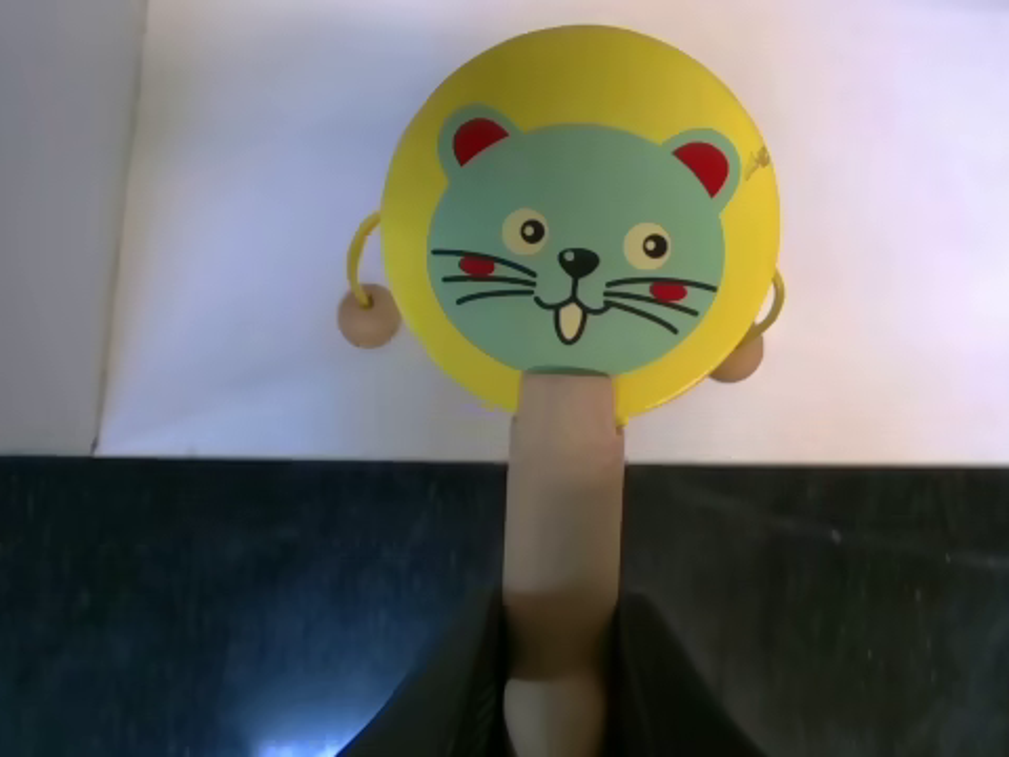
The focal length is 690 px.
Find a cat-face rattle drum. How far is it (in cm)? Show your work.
Position in the image: (577, 217)
Opposite edges: (509, 408), (669, 47)
Span in pixels = sqrt((669 - 509)**2 + (408 - 47)**2) = 395 px
Real span ~ 4.7 cm
Depth = focal length * real span / span in pixels = 690 * 4.7 / 395 = 8.2 cm
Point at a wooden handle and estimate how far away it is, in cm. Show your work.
Position in the image: (564, 482)
Opposite edges: (505, 564), (619, 569)
Span in pixels = sqrt((619 - 505)**2 + (569 - 564)**2) = 114 px
Real span ~ 1.4 cm
Depth = focal length * real span / span in pixels = 690 * 1.4 / 114 = 8.5 cm
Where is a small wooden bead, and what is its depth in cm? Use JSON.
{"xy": [366, 324], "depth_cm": 17.0}
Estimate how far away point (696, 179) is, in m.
0.081
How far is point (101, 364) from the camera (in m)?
0.154
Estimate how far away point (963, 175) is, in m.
0.206
